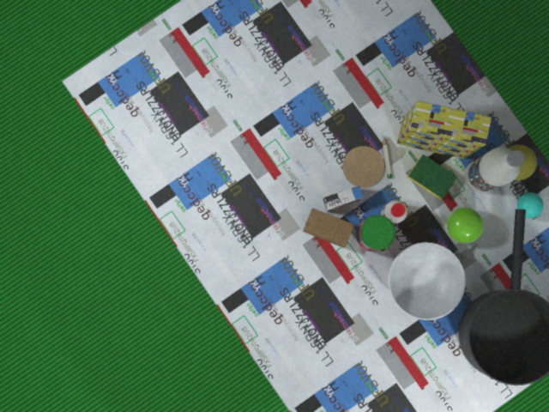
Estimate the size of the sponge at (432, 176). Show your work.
Real span ≈ 9.0 cm
Edge pixels: (415, 165), (449, 188)
Span in the image = √((449 - 415)² + (188 - 165)²) = 41 px
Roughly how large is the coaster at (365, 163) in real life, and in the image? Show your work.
Real span ≈ 9.3 cm
Edge pixels: (349, 181), (378, 151)
Span in the image = √((378 - 349)² + (181 - 151)²) = 42 px
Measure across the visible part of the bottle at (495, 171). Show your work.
Real span ≈ 7.3 cm
Edge pixels: (486, 152), (502, 185)
Span in the image = √((502 - 486)² + (185 - 152)²) = 37 px
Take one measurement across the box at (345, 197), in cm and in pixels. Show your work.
Real span ≈ 8.5 cm
Edge pixels: (324, 204), (361, 192)
Span in the image = √((361 - 324)² + (204 - 192)²) = 39 px
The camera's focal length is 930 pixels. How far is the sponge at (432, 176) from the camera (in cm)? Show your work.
Distance = focal length × real span / span in the image = 930 × 9.0 / 41 = 204.1 cm
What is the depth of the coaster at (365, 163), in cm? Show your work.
Distance = focal length × real span / span in the image = 930 × 9.3 / 42 = 205.9 cm
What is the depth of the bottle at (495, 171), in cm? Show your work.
Distance = focal length × real span / span in the image = 930 × 7.3 / 37 = 183.5 cm
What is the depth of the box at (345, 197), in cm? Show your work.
Distance = focal length × real span / span in the image = 930 × 8.5 / 39 = 202.7 cm
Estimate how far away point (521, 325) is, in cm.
205.7
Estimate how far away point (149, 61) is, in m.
2.107
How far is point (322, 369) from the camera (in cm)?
205.1
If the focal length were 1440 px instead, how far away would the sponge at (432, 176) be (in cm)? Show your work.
Distance = focal length × real span / span in the image = 1440 × 9.0 / 41 = 316.1 cm
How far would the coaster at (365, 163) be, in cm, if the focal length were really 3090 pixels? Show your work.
Distance = focal length × real span / span in the image = 3090 × 9.3 / 42 = 684.2 cm
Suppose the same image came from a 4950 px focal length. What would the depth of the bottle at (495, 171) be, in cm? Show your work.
Distance = focal length × real span / span in the image = 4950 × 7.3 / 37 = 976.6 cm
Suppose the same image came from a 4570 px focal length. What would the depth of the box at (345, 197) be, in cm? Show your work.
Distance = focal length × real span / span in the image = 4570 × 8.5 / 39 = 996.0 cm
